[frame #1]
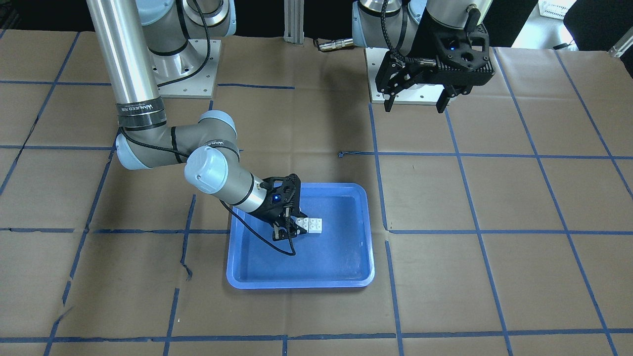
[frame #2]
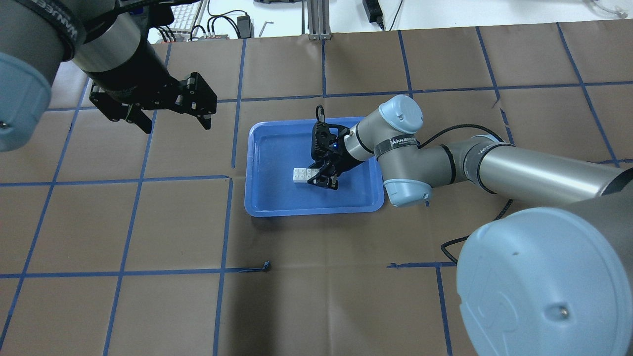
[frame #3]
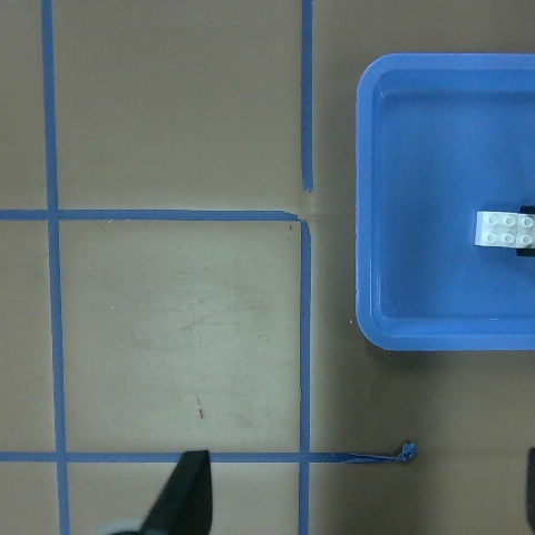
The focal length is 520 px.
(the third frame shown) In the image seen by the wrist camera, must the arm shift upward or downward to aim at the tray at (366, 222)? Per the wrist feed, pointing the jaws at the tray at (366, 222) needs a move up.
